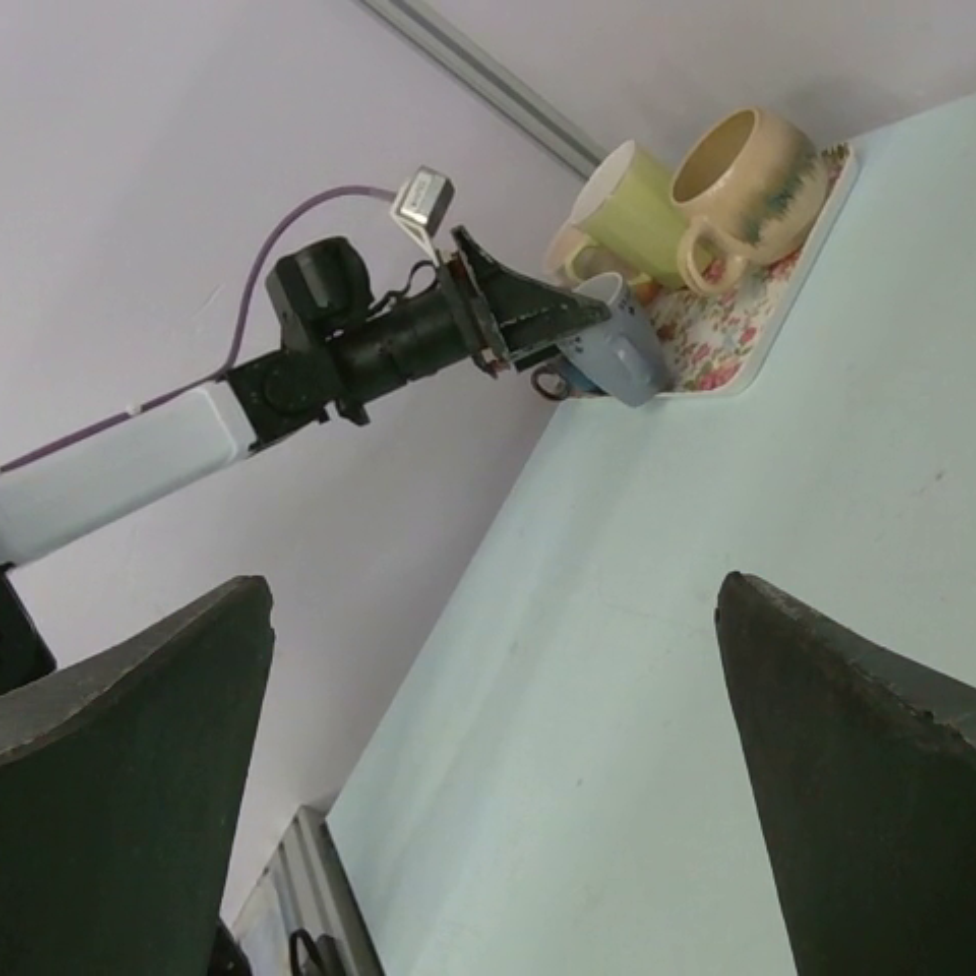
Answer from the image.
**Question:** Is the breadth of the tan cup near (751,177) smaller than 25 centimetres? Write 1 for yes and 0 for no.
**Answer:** 1

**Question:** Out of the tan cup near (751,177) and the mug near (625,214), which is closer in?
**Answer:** The tan cup

